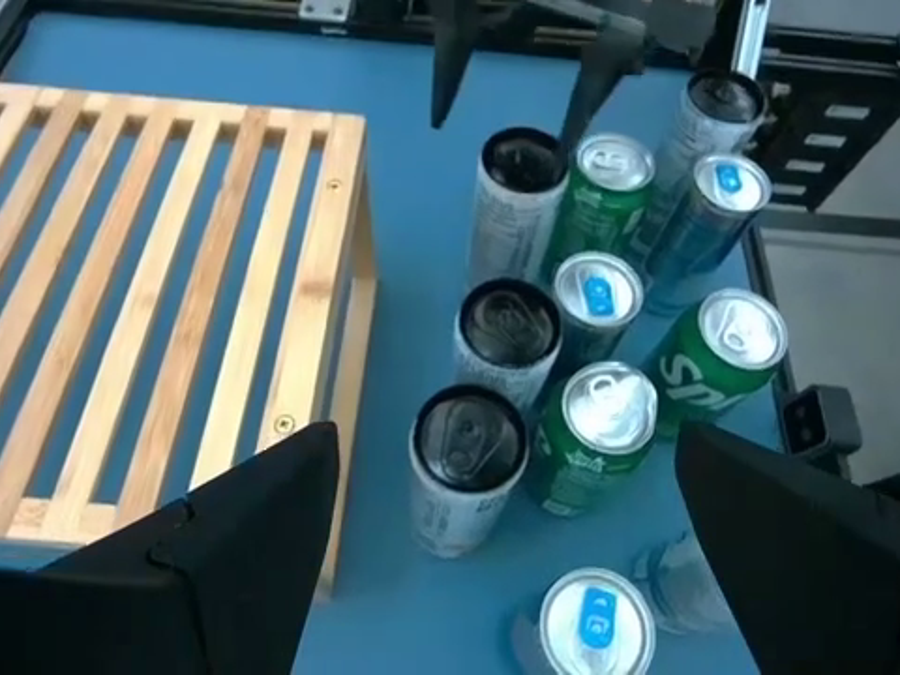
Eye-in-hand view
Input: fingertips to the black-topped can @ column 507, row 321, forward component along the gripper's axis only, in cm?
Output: 21.1
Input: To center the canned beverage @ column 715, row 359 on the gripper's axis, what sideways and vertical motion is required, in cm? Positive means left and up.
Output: -14.6, -7.7
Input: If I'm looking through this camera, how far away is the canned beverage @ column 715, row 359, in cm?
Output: 36.1
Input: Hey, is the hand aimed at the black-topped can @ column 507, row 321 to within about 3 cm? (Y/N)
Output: N
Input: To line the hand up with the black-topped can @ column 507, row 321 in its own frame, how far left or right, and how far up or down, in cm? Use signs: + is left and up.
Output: -1.8, -4.4
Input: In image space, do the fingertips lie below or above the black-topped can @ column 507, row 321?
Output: below
